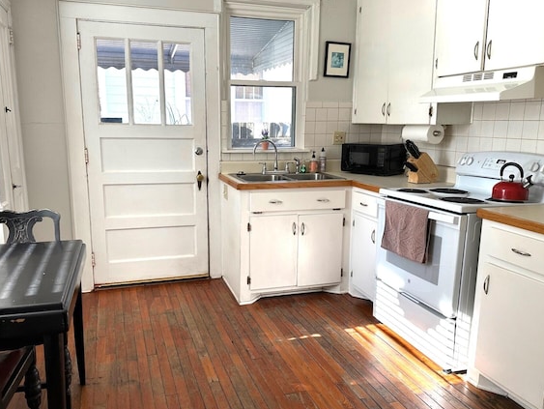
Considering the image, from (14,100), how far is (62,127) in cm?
36

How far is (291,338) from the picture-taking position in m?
2.80

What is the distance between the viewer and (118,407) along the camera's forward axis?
2.09m

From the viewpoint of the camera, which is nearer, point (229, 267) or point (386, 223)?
point (386, 223)

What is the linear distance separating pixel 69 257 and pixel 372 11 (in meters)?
2.95

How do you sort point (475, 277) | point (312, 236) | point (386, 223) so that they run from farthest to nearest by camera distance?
point (312, 236) > point (386, 223) > point (475, 277)

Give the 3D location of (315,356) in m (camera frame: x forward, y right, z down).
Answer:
(2.59, 0.25, 0.87)

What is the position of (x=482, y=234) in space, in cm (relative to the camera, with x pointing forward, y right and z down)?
(223, 103, 15)

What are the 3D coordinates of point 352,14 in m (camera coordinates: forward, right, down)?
(3.82, 0.67, -1.59)

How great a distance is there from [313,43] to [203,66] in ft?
3.06

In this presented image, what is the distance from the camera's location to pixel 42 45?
3.16 m

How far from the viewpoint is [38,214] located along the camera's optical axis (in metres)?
2.23

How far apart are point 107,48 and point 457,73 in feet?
8.02

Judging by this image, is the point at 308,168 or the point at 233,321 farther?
the point at 308,168

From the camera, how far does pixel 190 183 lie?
3691 millimetres

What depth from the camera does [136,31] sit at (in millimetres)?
3356

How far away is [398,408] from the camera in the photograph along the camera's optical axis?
213 centimetres

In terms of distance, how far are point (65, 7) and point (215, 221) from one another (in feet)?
6.37

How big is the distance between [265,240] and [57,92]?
1854 mm

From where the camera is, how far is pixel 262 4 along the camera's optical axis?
3611 millimetres

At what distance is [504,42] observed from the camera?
2.44m

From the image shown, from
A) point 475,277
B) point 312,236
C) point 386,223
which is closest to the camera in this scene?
point 475,277
